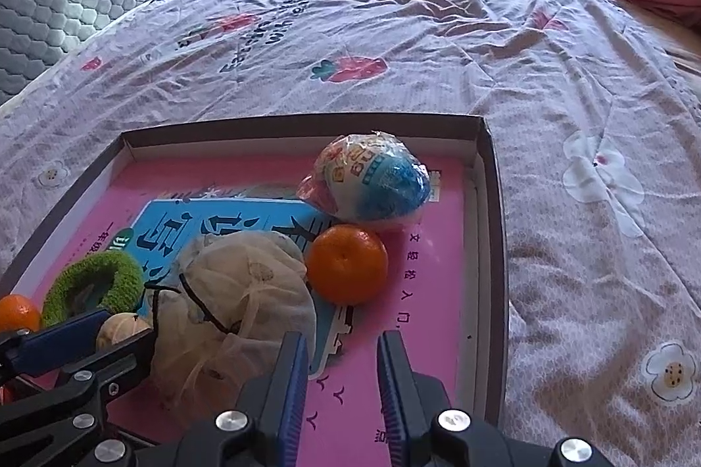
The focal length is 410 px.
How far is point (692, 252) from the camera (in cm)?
18.4
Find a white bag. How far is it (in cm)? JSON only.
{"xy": [241, 291], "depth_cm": 15.5}
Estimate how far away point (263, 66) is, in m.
0.411
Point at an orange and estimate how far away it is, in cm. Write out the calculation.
Position in the image: (346, 262)
Opposite edges: (346, 224), (346, 305)
Apparent size = 305 − 224 = 81 px
True size ≈ 3.7 cm
Depth = focal length × true size / apparent size = 410 × 3.7 / 81 = 18.7 cm
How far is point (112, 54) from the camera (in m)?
0.539
